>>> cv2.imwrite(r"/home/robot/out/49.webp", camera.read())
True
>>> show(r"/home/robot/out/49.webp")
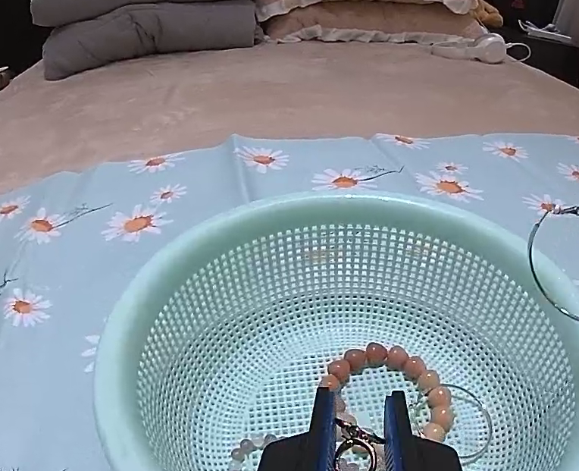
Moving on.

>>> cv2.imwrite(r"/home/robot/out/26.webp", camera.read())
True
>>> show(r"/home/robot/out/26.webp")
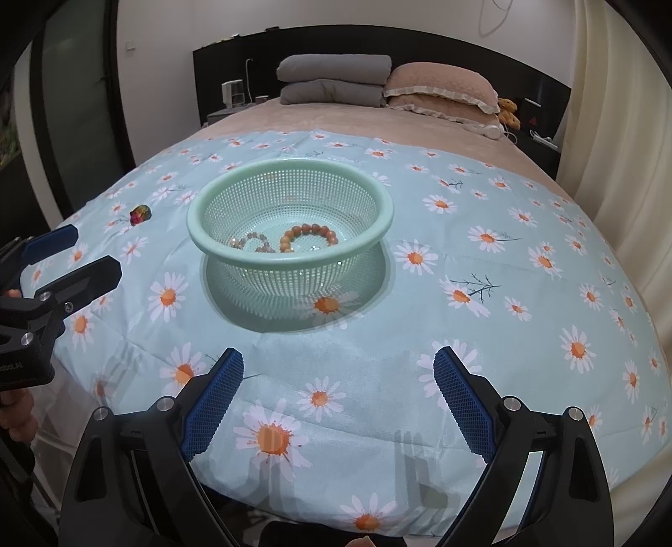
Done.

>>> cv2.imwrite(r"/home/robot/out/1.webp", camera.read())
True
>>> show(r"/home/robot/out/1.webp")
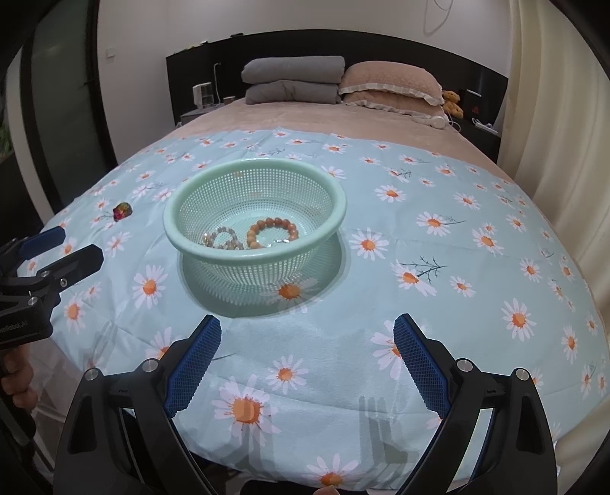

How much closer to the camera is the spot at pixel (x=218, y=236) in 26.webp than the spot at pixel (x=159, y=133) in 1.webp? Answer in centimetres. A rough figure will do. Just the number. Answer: 146
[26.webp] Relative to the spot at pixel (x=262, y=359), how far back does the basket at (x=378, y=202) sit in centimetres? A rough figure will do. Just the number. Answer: 5
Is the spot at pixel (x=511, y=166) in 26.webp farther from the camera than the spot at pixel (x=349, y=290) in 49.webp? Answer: yes
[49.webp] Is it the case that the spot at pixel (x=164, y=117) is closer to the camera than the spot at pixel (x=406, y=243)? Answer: no
